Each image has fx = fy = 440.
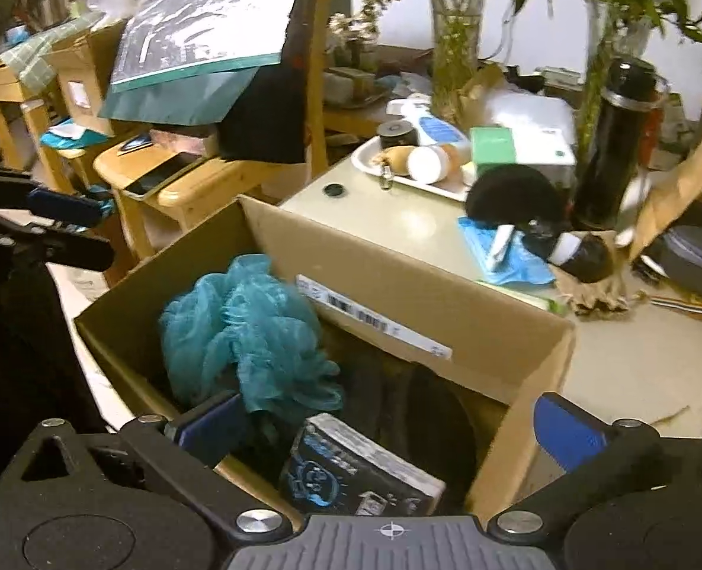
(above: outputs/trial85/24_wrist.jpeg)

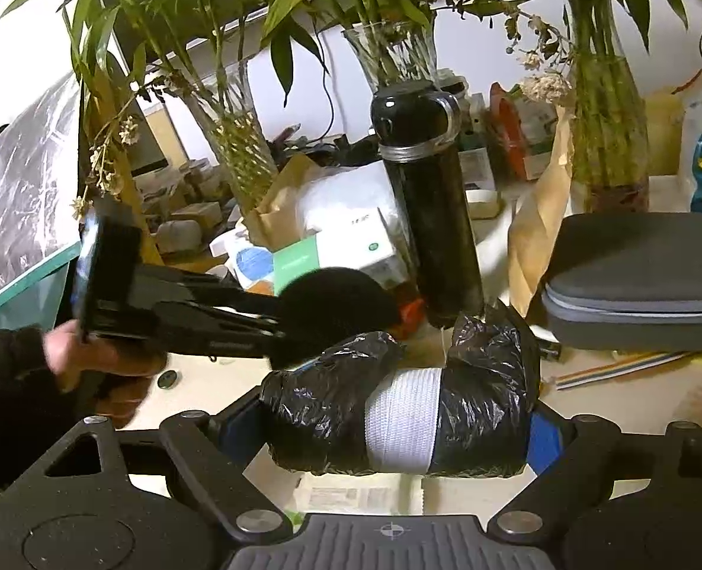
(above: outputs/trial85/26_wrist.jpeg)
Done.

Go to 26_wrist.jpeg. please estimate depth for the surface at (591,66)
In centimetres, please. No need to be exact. 39
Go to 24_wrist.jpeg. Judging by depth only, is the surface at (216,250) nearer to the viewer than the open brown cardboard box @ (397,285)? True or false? false
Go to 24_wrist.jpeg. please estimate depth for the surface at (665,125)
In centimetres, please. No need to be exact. 73
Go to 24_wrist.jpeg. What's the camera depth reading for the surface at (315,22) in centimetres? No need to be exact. 80
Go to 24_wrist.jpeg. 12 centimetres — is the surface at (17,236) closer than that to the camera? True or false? false
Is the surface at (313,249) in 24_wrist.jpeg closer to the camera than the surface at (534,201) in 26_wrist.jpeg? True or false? true
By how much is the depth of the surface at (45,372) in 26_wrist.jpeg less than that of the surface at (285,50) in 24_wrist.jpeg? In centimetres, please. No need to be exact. 43
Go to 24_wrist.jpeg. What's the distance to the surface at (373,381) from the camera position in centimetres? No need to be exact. 26
